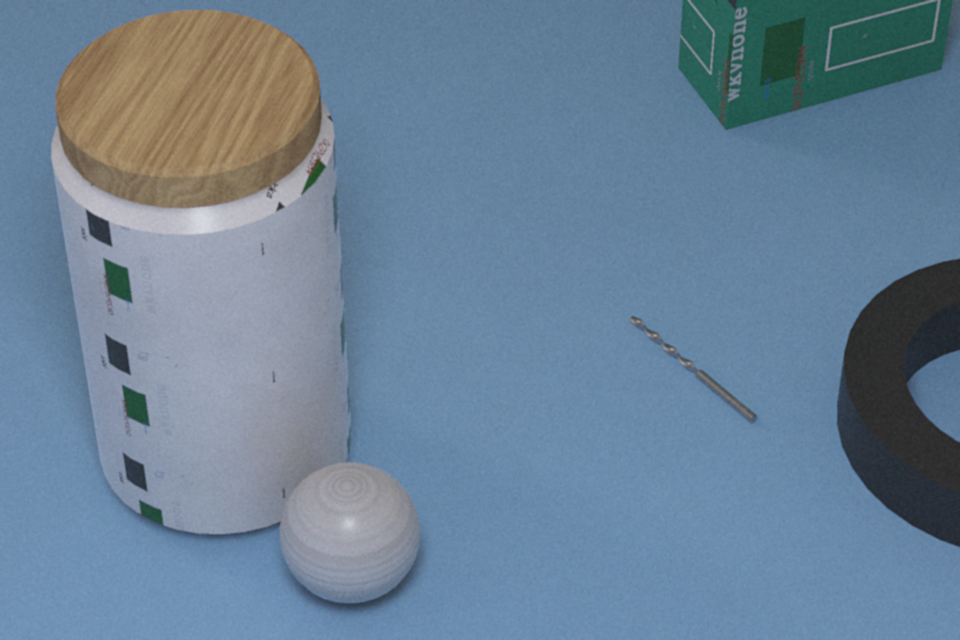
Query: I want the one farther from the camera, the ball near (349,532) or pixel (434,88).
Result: Comparing pixel (434,88) and the ball near (349,532), the more distant object is pixel (434,88).
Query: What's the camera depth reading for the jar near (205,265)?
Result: In camera coordinates, the jar near (205,265) has a depth of 27.4 inches.
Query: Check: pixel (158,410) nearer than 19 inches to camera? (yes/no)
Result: No
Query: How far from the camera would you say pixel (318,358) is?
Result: The distance from the camera to pixel (318,358) is 29.4 inches.
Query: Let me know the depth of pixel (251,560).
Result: The distance between the lens and pixel (251,560) is 30.5 inches.
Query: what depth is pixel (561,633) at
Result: In this image, the depth of pixel (561,633) is roughly 29.7 inches.
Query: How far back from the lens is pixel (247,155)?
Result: Pixel (247,155) has a depth from the camera of 26.8 inches.
